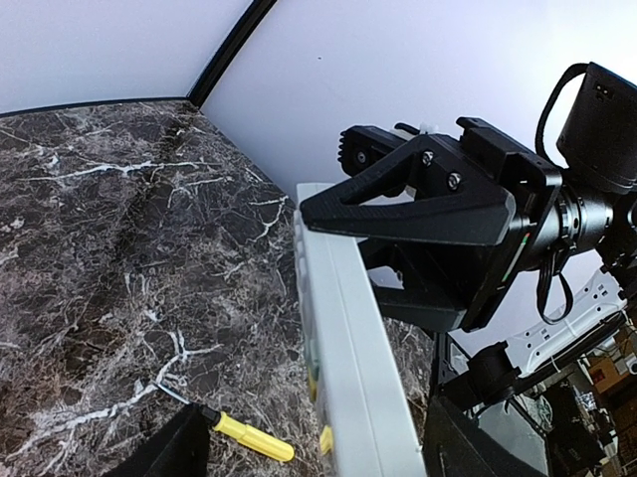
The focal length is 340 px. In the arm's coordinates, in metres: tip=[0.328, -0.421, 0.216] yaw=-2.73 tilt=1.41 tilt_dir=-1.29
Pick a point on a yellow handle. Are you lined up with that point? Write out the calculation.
Yellow handle: at (249, 436)
Where the gripper would land if it went straight down: (318, 420)
Gap right in the picture ≈ 0.073 m, after correcting for the viewing angle (in raw pixels, the point is left of the landing spot)
Gap up in the picture ≈ 0.068 m, after correcting for the viewing angle (in raw pixels, the point is below the landing spot)
Picture right, in the arm's axes = (cos(yaw), sin(yaw)) = (cos(-2.73), sin(-2.73)) = (-0.916, -0.400)
Picture up, in the arm's axes = (-sin(yaw), cos(yaw)) = (0.400, -0.916)
Move = gap right * picture right + gap up * picture up = 0.073 * (-0.916, -0.400) + 0.068 * (0.400, -0.916) = (-0.040, -0.091) m
Goal = tip + move = (0.328, -0.421) + (-0.040, -0.091) = (0.288, -0.512) m
Length of the move = sqrt((-0.040)^2 + (-0.091)^2) = 0.099 m
Lined up (within 0.02 m)? 0.099 >= 0.02, so no
